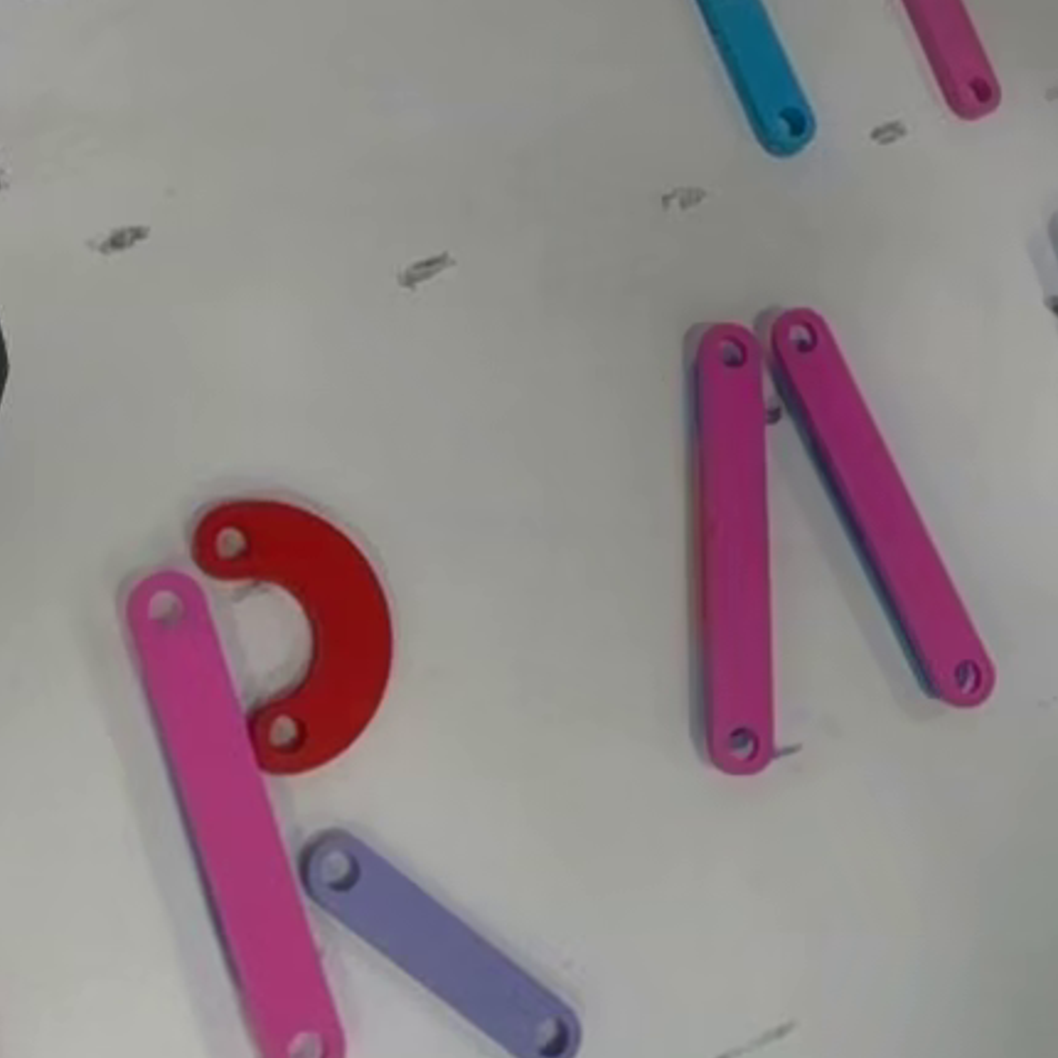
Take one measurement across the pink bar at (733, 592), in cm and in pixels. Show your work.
Actual size ~ 13.0 cm
Opposite edges: (726, 325), (739, 773)
Apparent size = sqrt((739 - 726)**2 + (773 - 325)**2) = 448 px
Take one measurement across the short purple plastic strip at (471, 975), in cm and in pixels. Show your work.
Actual size ~ 9.1 cm
Opposite edges: (305, 846), (573, 1054)
Apparent size = sqrt((573 - 305)**2 + (1054 - 846)**2) = 339 px
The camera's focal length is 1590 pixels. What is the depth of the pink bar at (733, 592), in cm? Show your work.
Distance from the camera = focal length * actual size / apparent size = 1590 * 13.0 / 448 = 46.1 cm
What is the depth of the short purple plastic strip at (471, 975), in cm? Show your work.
Distance from the camera = focal length * actual size / apparent size = 1590 * 9.1 / 339 = 42.7 cm
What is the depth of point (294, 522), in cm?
41.7
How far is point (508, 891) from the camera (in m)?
0.420
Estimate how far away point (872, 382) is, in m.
0.498
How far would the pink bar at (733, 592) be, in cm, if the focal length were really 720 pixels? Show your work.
Distance from the camera = focal length * actual size / apparent size = 720 * 13.0 / 448 = 20.9 cm
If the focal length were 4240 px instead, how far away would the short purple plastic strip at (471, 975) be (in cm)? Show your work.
Distance from the camera = focal length * actual size / apparent size = 4240 * 9.1 / 339 = 113.8 cm
